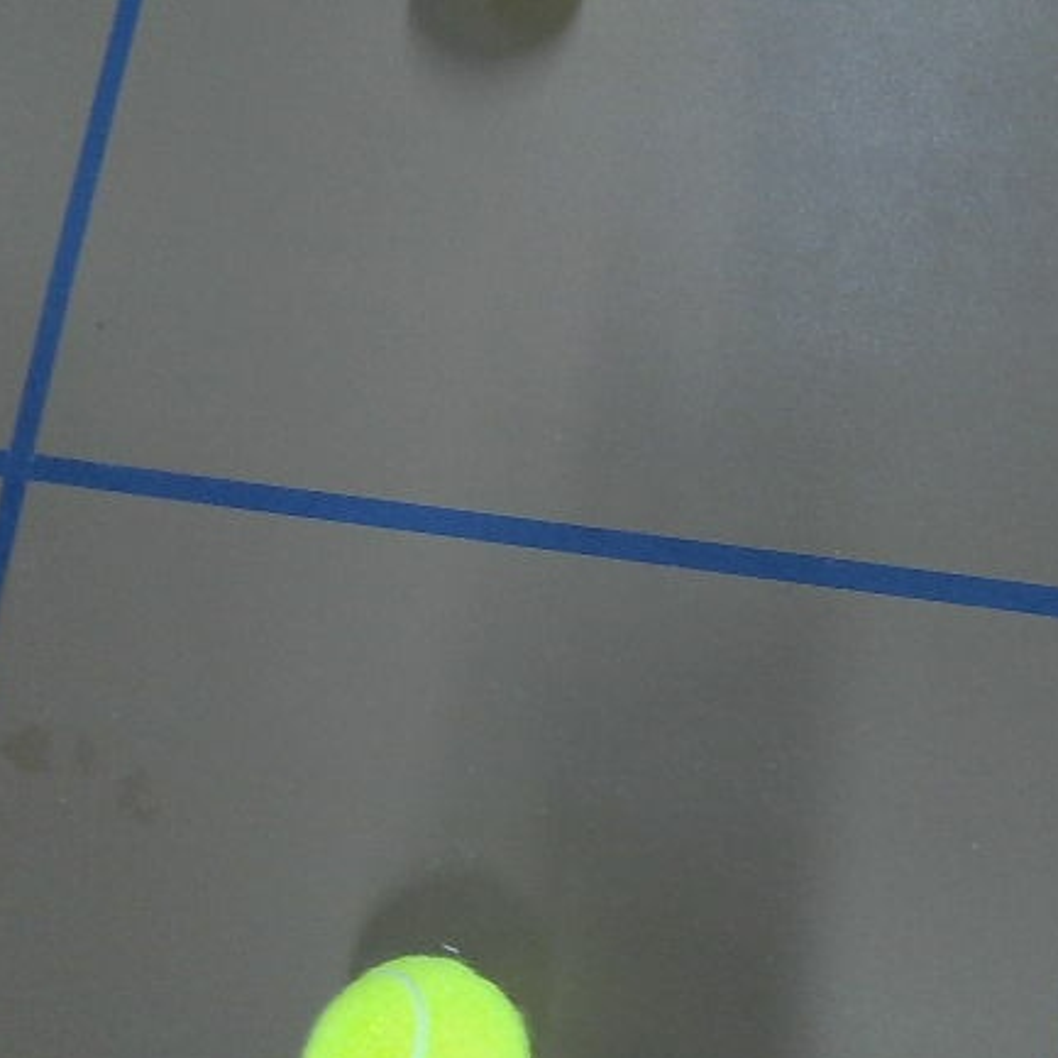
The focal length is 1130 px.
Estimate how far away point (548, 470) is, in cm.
40.6
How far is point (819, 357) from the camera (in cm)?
40.2
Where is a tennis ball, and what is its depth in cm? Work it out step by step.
Pixel: (421, 1025)
Edge pixels: (316, 1023), (524, 1023)
Apparent span = 524 - 316 = 208 px
Real span ~ 6.2 cm
Depth = focal length * real span / apparent span = 1130 * 6.2 / 208 = 33.7 cm
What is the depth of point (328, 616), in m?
0.407
